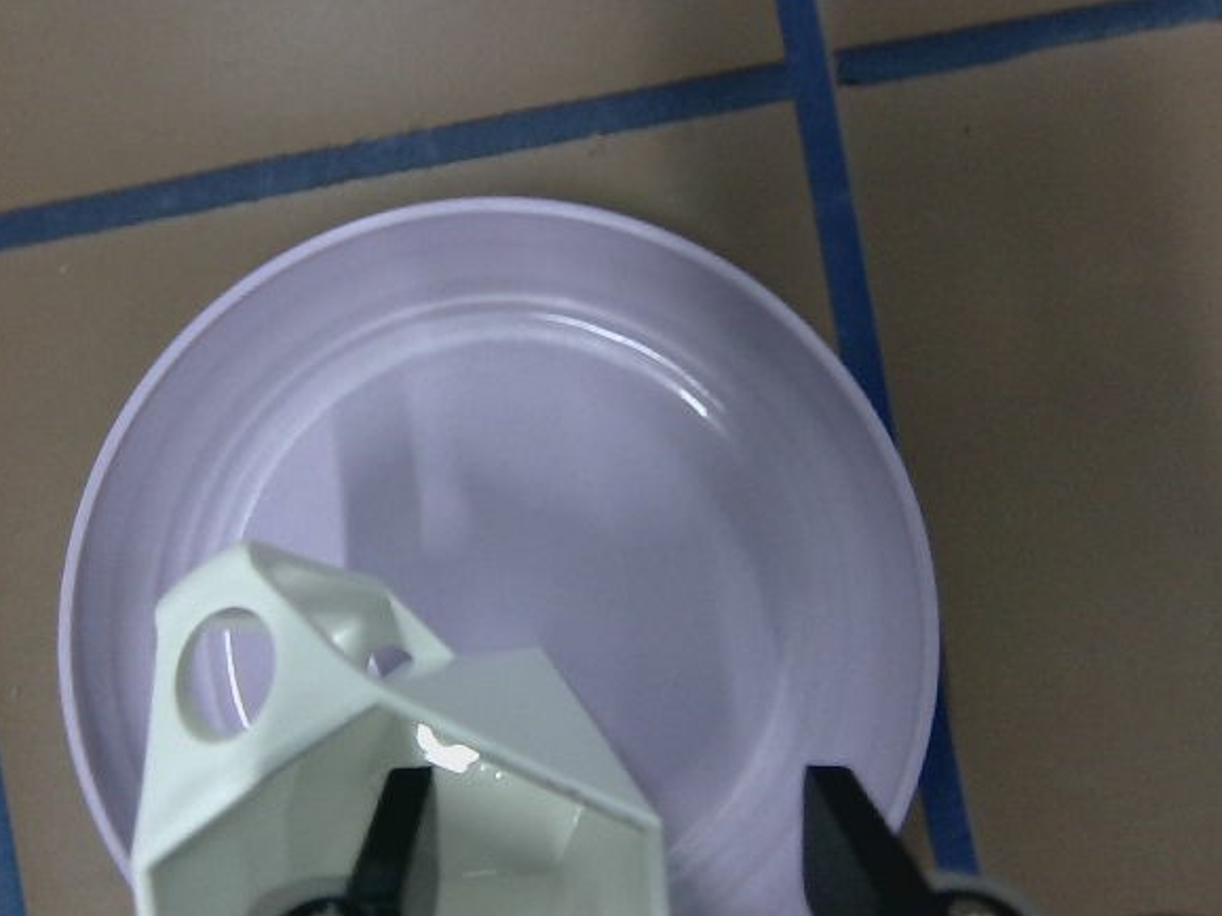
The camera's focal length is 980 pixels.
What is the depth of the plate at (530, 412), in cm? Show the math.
Physical span ≈ 19.4 cm
Edges: (84, 498), (935, 624)
Apparent span = √((935 − 84)² + (624 − 498)²) = 860 px
Distance from the camera = focal length × physical span ÷ apparent span = 980 × 19.4 ÷ 860 = 22.1 cm
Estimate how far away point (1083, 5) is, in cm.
24.1
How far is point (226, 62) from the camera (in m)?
0.249
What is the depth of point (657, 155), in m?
0.244
